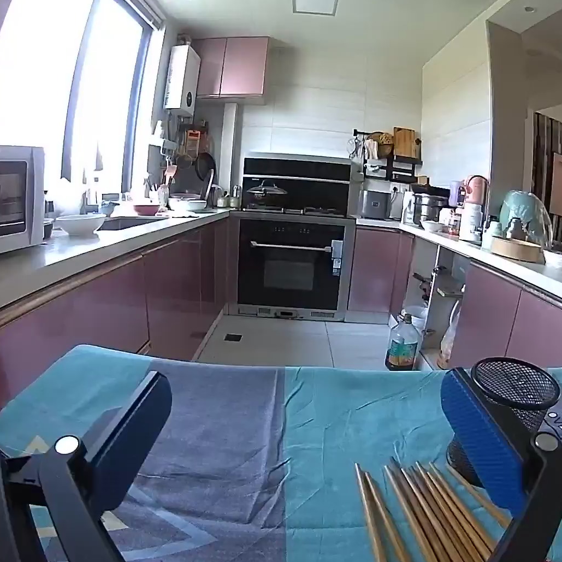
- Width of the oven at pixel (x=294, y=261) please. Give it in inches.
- roughly 30.2 in
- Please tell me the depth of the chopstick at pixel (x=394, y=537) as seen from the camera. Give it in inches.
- roughly 6.7 in
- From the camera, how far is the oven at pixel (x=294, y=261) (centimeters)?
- roughly 225.8 cm
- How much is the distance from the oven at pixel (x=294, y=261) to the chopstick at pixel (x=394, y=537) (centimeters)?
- roughly 211.2 cm
